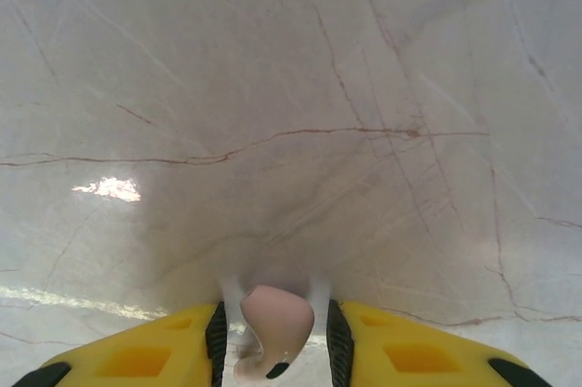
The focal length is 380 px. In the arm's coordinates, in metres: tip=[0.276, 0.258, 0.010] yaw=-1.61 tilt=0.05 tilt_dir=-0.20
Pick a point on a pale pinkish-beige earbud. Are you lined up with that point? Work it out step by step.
Pale pinkish-beige earbud: pixel (279, 316)
Spot straight below the gripper: (275, 321)
Offset right in the picture ≈ 0.001 m
Offset up in the picture ≈ 0.008 m
Picture right, in the arm's axes = (cos(yaw), sin(yaw)) = (cos(-1.61), sin(-1.61)) = (-0.039, -0.999)
Picture up, in the arm's axes = (-sin(yaw), cos(yaw)) = (0.999, -0.039)
Move = offset right × picture right + offset up × picture up = 0.001 × (-0.039, -0.999) + 0.008 × (0.999, -0.039) = (0.008, -0.001) m
Target = tip + move = (0.276, 0.258) + (0.008, -0.001) = (0.284, 0.257) m
Length of the move = √(0.008² + (-0.001)²) = 0.008 m
Lined up (within 0.02 m)? 0.008 < 0.02, so yes
